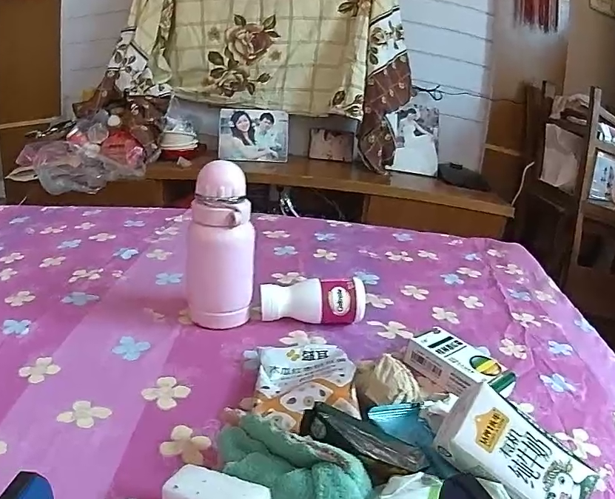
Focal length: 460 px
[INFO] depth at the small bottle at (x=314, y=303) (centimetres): 46.9
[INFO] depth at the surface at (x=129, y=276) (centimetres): 56.2
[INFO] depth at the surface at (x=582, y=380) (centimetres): 44.5
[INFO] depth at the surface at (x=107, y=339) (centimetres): 41.7
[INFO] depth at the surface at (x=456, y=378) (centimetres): 38.9
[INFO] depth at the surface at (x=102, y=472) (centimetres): 25.9
